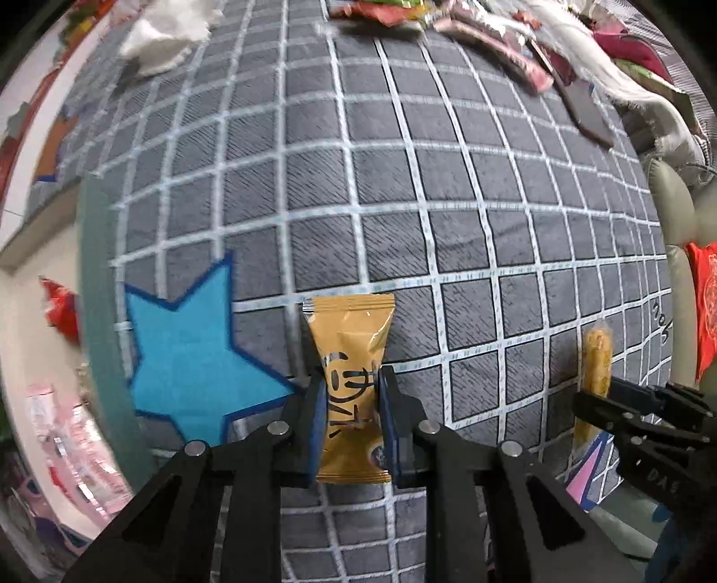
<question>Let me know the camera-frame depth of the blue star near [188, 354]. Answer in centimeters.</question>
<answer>13.2</answer>
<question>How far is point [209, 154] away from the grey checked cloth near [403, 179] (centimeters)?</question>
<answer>12.1</answer>
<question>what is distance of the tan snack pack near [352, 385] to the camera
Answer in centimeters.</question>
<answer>10.8</answer>
